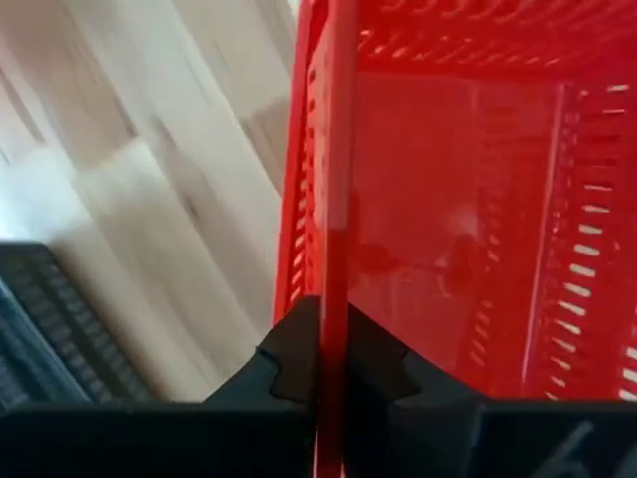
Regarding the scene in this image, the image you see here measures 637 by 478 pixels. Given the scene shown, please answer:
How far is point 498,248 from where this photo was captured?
0.659 feet

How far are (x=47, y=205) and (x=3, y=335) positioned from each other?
8.1 centimetres

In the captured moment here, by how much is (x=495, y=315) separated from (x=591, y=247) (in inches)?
1.92

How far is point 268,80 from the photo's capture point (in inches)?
7.49

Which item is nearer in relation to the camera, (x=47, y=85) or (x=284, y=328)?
(x=284, y=328)

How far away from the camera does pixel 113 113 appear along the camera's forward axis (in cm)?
19.7

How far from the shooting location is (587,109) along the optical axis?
189 mm

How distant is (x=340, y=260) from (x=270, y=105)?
134 millimetres

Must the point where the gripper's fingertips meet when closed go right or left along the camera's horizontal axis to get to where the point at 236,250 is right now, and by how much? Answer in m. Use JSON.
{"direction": "left", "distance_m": 0.042}

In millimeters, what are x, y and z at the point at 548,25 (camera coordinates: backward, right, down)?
(-159, 82, -76)

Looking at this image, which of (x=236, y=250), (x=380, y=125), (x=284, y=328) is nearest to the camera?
(x=284, y=328)

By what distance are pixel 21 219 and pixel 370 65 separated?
18.9 centimetres

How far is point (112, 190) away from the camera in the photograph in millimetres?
205

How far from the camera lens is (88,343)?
19.3cm

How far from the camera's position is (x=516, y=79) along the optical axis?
0.614 ft

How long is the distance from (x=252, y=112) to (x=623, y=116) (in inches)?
5.99

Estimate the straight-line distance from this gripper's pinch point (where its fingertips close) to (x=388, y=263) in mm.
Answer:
90

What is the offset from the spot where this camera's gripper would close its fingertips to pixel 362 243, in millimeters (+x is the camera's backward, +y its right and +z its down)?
(-82, 17, -18)

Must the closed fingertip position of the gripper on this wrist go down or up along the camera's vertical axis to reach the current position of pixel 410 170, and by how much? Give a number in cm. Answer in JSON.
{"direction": "up", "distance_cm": 5.0}

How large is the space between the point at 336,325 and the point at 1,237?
21.9cm

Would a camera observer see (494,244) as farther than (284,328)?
Yes

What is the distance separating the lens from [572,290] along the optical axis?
7.74 inches

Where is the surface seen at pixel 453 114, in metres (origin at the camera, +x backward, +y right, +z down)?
(-0.188, 0.057, -0.053)

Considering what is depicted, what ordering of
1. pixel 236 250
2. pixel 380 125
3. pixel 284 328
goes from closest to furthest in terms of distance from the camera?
pixel 284 328 → pixel 380 125 → pixel 236 250

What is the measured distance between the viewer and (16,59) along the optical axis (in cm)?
19.4

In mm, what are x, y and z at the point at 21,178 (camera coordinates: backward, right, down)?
(-207, -151, -31)
